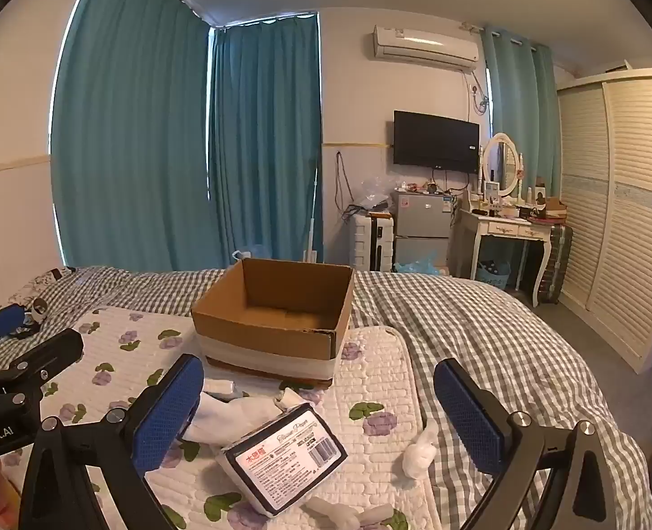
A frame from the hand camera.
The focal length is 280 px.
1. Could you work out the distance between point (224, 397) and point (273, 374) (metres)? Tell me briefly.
Roughly 0.1m.
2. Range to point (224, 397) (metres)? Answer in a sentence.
It's 0.3m away.
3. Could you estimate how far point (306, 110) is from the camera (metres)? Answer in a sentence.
Point (306, 110) sits about 2.0m away.
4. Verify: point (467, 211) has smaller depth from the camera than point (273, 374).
no
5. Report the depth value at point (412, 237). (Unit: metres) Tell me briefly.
1.8m from the camera.
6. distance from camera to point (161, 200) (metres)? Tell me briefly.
Close to 1.5m.
